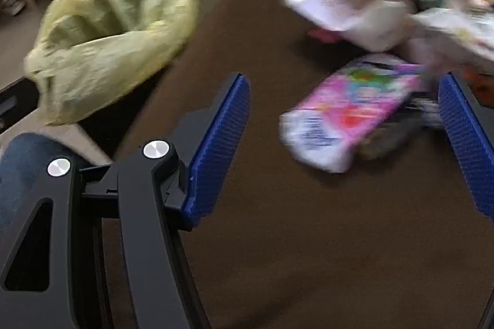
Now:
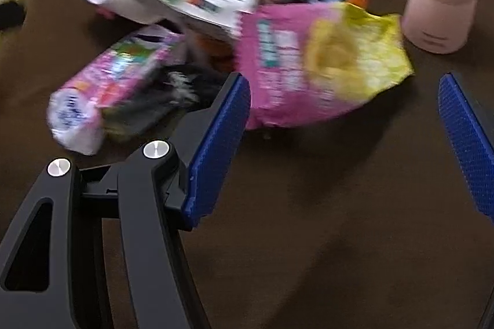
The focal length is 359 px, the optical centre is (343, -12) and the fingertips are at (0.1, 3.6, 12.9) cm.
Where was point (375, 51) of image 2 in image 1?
out of view
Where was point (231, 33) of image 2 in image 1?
out of view
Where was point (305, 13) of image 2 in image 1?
out of view
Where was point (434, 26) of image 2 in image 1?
out of view
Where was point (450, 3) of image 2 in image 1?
out of view
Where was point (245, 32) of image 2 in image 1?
out of view
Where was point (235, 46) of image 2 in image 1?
out of view
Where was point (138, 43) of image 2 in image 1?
[368, 69]
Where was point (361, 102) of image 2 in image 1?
out of view
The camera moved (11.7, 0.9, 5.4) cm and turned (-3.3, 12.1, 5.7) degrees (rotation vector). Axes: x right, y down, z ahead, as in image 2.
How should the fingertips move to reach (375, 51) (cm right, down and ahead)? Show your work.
Same point in image 1: out of view, so can't triangulate
Estimated depth ≈ 21.8 cm
Right of the camera = (x − centre x) × depth ÷ focal length = (375 − 343) × 21.8 ÷ 359 = 1.9 cm
Down from the camera = (y − centre y) × depth ÷ focal length = (51 − (-12)) × 21.8 ÷ 359 = 3.8 cm
From the fingertips = (right, down, depth) − fingertips = (1.9, 3.8, 21.8) − (0.1, 3.6, 12.9) = (1.8, 0.2, 8.9) cm
Is that point where the fingertips would close? no
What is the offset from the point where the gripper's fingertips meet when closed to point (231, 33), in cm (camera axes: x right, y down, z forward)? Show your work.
Same point in image 1: out of view, so can't triangulate
Estimated depth ≈ 16.8 cm
Right of the camera ≈ -5.4 cm
Down from the camera ≈ 2.2 cm
From the fingertips = (right, down, depth) − fingertips = (-5.4, 2.2, 16.8) − (0.1, 3.6, 12.9) = (-5.5, -1.4, 3.9) cm
Is that point where the fingertips would close? no
